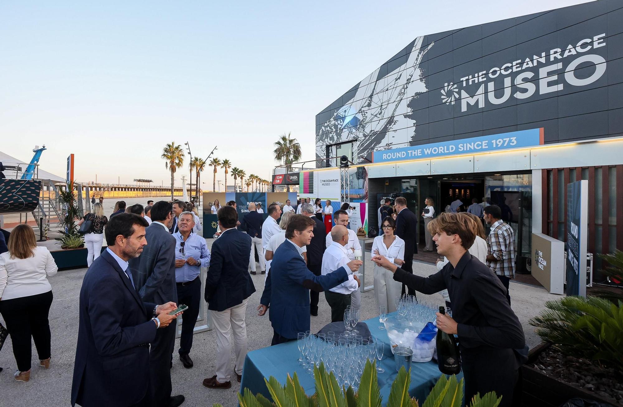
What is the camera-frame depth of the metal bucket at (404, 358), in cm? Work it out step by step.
Edges: (398, 345), (398, 371)
Real size across the line of sight ≈ 17.6 cm
Size in pixels = 371 − 345 = 26 px
Focal length ≈ 300 px
Distance from the camera = focal length × real size ÷ size in pixels = 300 × 17.6 ÷ 26 = 203.1 cm
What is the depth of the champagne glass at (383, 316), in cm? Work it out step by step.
Edges: (383, 305), (383, 329)
Real size across the line of sight ≈ 21.5 cm
Size in pixels = 329 − 305 = 24 px
Distance from the camera = focal length × real size ÷ size in pixels = 300 × 21.5 ÷ 24 = 268.8 cm
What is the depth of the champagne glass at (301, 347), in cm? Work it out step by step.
Edges: (302, 332), (302, 362)
Real size across the line of sight ≈ 21.4 cm
Size in pixels = 362 − 332 = 30 px
Distance from the camera = focal length × real size ÷ size in pixels = 300 × 21.4 ÷ 30 = 214.0 cm
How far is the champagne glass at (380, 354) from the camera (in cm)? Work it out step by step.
Edges: (379, 340), (380, 372)
Real size across the line of sight ≈ 22.8 cm
Size in pixels = √((380 − 379)² + (372 − 340)²) = 32 px
Distance from the camera = focal length × real size ÷ size in pixels = 300 × 22.8 ÷ 32 = 213.8 cm
